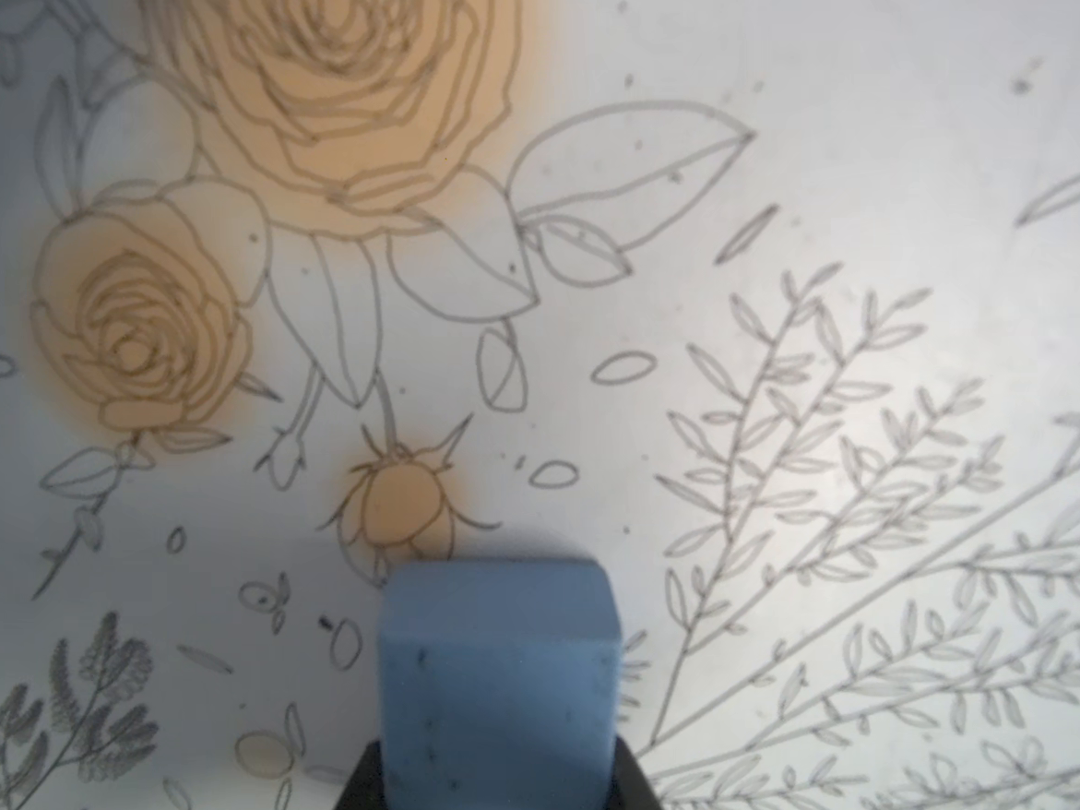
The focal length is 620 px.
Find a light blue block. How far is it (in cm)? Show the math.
Location: (498, 637)
Edges: (384, 765), (611, 765)
Apparent span = 611 - 384 = 227 px
Real span ≈ 2.8 cm
Distance from the camera = focal length × real span / apparent span = 620 × 2.8 / 227 = 7.6 cm
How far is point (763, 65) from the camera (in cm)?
6.3
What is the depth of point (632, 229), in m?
0.069
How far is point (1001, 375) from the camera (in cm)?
7.2
